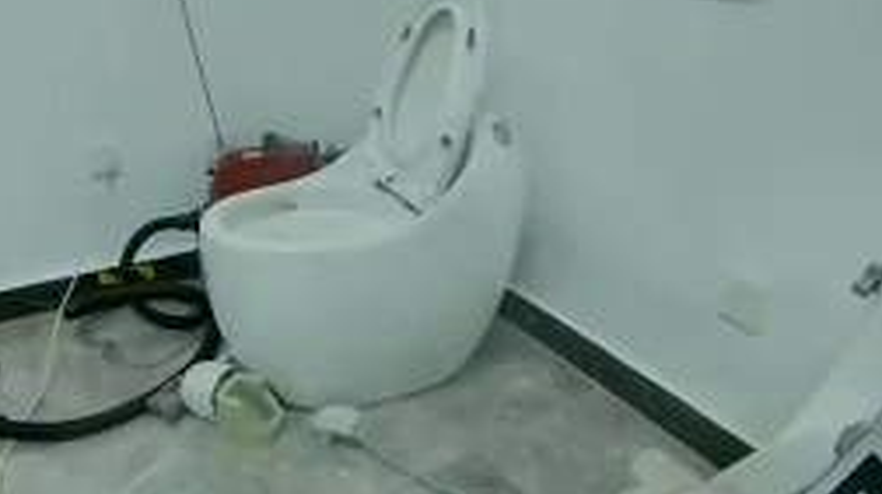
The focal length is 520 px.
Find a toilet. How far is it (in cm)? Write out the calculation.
Position in the image: (355, 282)
Edges: (250, 368), (506, 125)
Apparent size = sqrt((506 - 250)**2 + (368 - 125)**2) = 353 px
True size ~ 69.8 cm
Depth = focal length * true size / apparent size = 520 * 69.8 / 353 = 102.8 cm
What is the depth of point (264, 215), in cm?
118.2
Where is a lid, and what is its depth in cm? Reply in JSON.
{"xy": [407, 127], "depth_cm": 113.3}
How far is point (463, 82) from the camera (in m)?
0.912
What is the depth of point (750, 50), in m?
0.766
